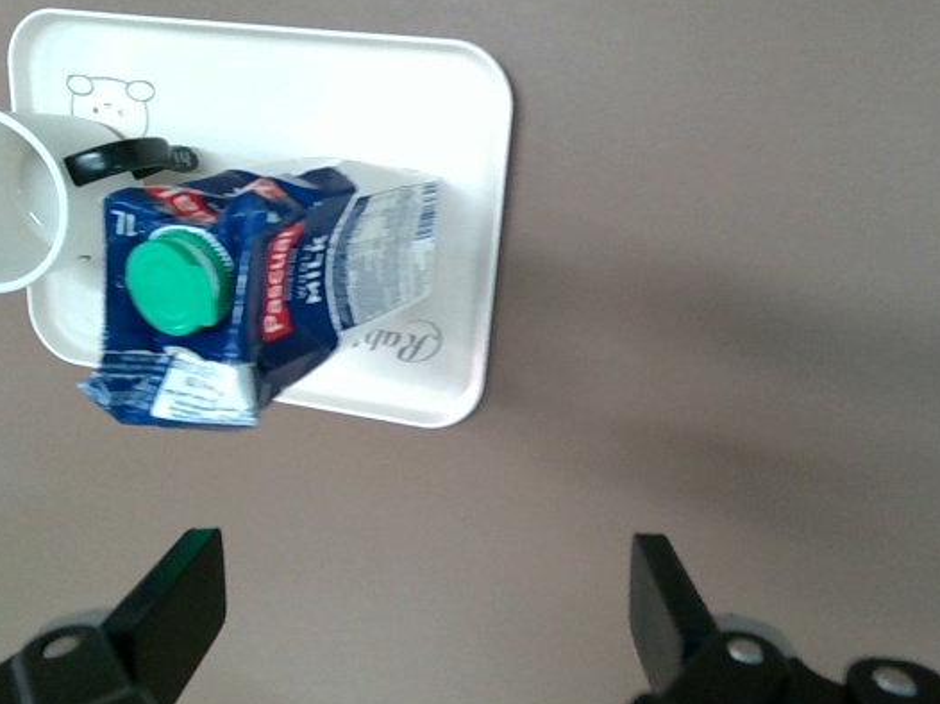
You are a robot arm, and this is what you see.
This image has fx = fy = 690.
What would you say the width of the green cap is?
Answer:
approx. 1.3 in
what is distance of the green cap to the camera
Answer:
approx. 8.2 in
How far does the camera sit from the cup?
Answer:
approx. 16.2 in
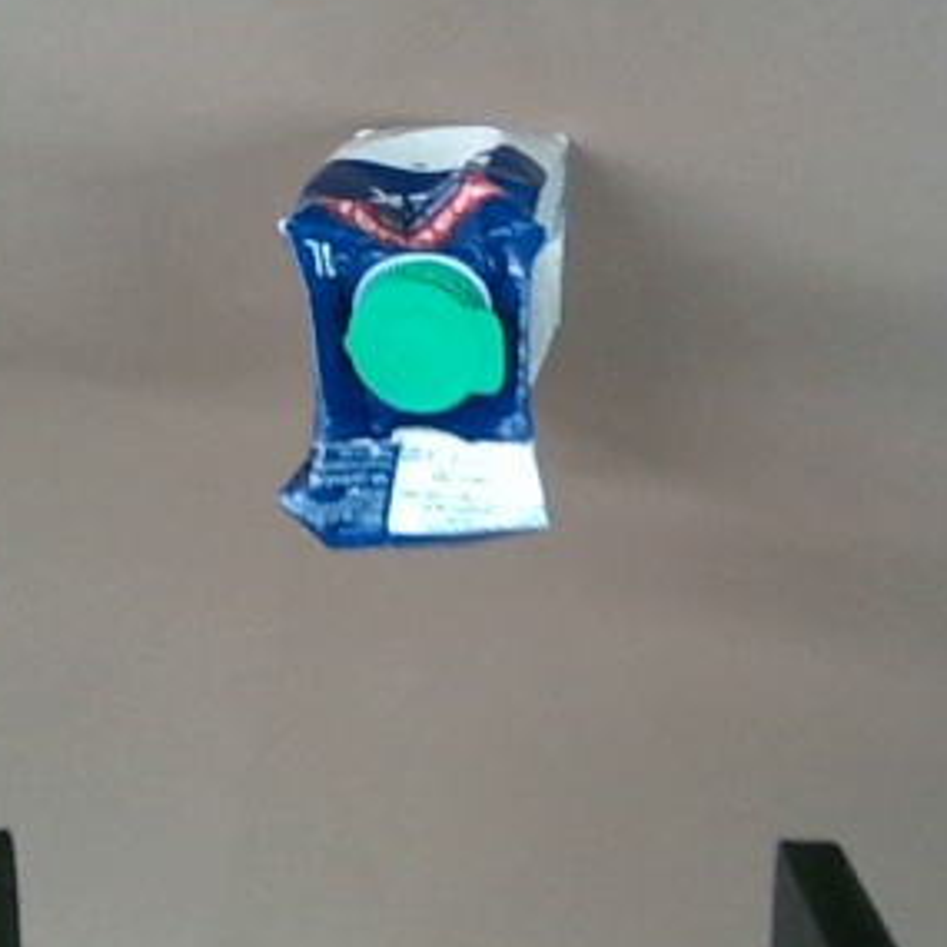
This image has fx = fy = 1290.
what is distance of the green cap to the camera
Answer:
approx. 10.9 in
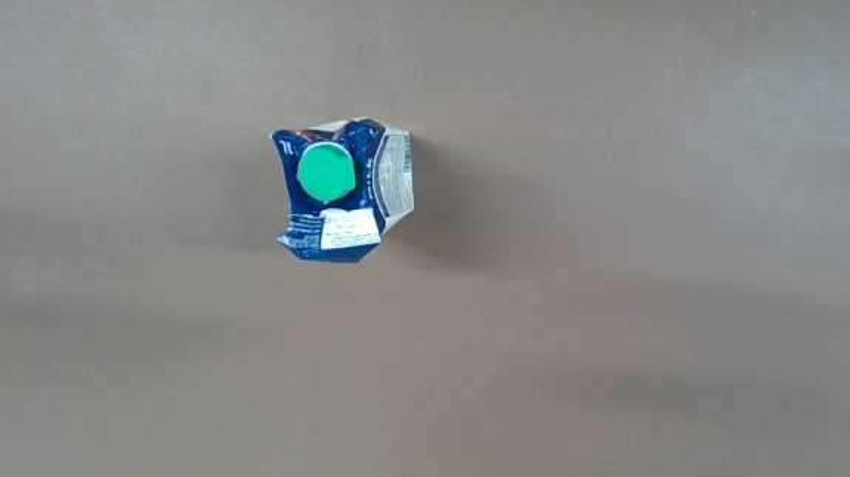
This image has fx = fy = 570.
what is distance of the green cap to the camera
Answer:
approx. 12.9 in
